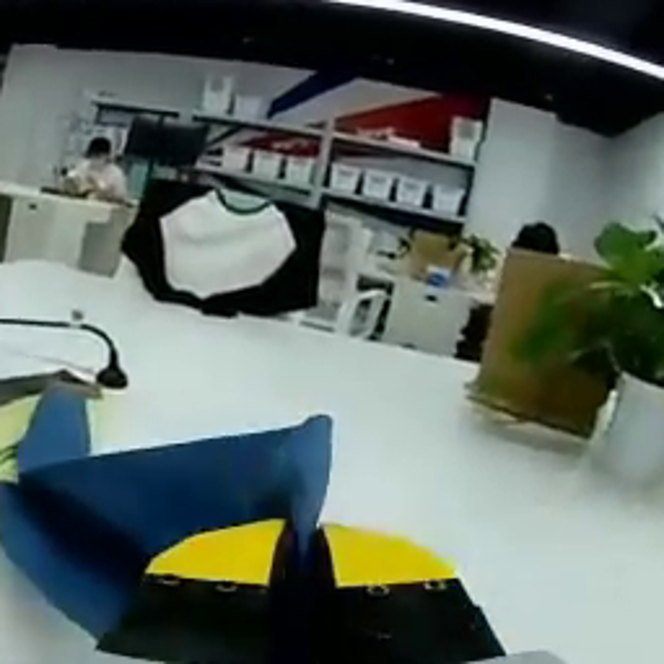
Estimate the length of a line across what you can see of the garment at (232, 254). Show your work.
Actual size ≈ 46.1 cm
Opposite edges: (127, 233), (318, 272)
Apparent size = √((318 − 127)² + (272 − 233)²) = 195 px
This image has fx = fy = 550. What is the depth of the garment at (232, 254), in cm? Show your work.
Depth = focal length × actual size / apparent size = 550 × 46.1 / 195 = 130.0 cm
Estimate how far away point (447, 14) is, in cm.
344.2
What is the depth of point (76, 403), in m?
0.46
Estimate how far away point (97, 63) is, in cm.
580.2
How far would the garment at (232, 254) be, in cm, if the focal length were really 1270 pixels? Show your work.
Depth = focal length × actual size / apparent size = 1270 × 46.1 / 195 = 300.2 cm
